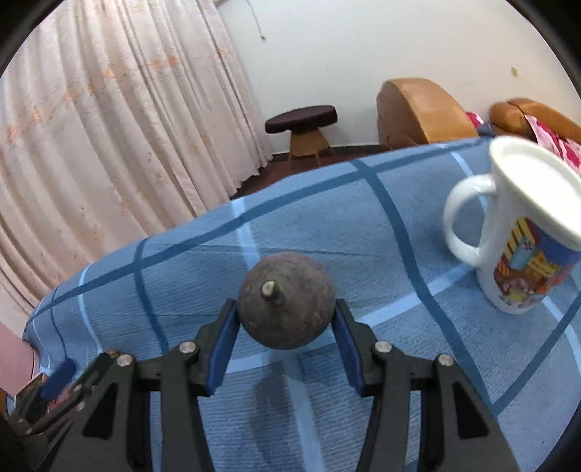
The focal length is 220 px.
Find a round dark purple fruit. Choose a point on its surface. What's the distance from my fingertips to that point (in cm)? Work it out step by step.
Where the fingertips would meet: at (285, 310), depth ~ 12.9 cm
Round dark purple fruit: at (287, 301), depth ~ 9.1 cm
Ahead = object depth - fingertip depth = 9.1 - 12.9 = -3.8 cm
Right of the fingertips ~ 0.0 cm
Down from the fingertips ~ -1.5 cm
Straight-line distance = sqrt(ahead**2 + right**2 + down**2) = sqrt((-3.8)**2 + 0.0**2 + (-1.5)**2) = 4.1 cm
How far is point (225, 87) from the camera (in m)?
1.502
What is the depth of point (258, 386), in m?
0.126
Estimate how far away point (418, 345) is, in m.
0.113
